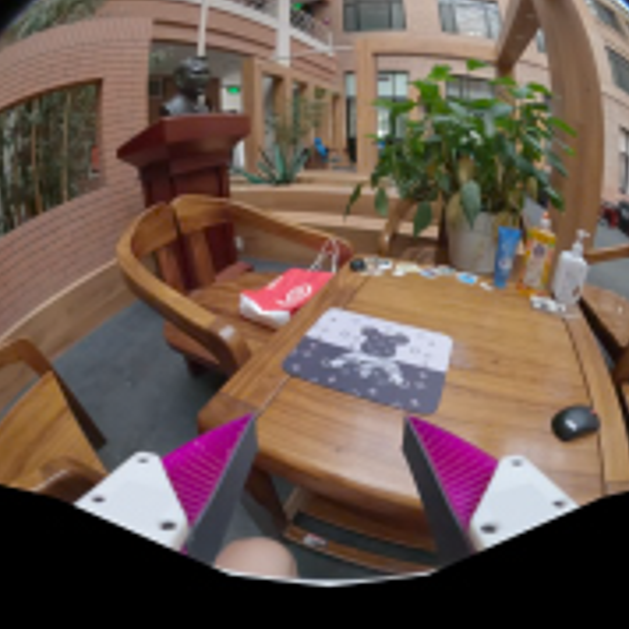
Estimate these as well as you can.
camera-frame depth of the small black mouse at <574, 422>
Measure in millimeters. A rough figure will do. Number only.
302
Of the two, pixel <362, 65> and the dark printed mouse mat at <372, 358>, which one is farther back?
pixel <362, 65>
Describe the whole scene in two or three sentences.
A wooden table surrounded by wooden chairs stands in a courtyard-like space with brick walls and plants. On the table are a two-tone mat with a bear-like design, a black computer mouse, and a tube and bottles near a leafy potted plant. A red and white bag rests on a chair, and a dark bust sits on a reddish-brown pedestal behind it.
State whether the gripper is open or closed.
The gripper is open.
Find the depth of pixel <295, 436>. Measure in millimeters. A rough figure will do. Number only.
381
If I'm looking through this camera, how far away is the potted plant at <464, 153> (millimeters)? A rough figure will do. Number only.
940
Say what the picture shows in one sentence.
A gripper with magenta ridged pads faces a wooden table holding a patterned mat, a black mouse and some bottles, with chairs, plants and a bust around it.
